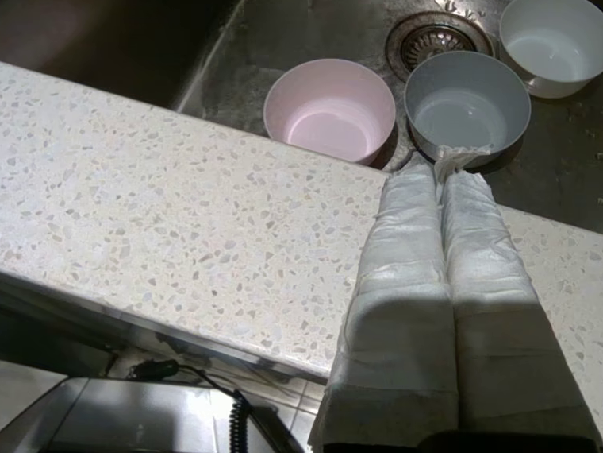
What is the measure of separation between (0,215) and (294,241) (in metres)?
0.139

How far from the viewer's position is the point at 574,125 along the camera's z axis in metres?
0.476

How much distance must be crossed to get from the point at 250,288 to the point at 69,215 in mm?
94

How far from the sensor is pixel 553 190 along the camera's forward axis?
17.75 inches

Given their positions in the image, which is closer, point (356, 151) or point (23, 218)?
point (23, 218)

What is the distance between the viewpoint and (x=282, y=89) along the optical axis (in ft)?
1.655

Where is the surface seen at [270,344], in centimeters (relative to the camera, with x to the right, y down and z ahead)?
(-1.3, 5.1, 22.6)

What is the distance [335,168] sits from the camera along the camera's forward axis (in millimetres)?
254

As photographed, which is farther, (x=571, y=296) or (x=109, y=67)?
(x=109, y=67)

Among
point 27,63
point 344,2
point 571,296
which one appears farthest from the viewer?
point 344,2

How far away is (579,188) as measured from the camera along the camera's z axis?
1.467ft

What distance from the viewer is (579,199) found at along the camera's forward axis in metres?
0.443

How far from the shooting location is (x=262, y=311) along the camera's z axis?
0.232m

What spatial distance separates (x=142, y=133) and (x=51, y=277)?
0.081 metres

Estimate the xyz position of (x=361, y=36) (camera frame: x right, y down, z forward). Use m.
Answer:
(0.067, -0.210, 0.557)

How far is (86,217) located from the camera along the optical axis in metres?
0.258

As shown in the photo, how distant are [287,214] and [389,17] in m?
0.407

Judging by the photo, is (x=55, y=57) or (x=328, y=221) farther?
(x=55, y=57)

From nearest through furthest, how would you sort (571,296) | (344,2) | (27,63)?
(571,296)
(27,63)
(344,2)

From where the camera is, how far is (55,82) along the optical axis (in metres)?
0.296

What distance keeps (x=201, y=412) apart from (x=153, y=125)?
0.696m

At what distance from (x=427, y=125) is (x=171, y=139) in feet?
0.988

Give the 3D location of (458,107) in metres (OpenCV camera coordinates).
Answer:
(0.160, -0.121, 0.500)
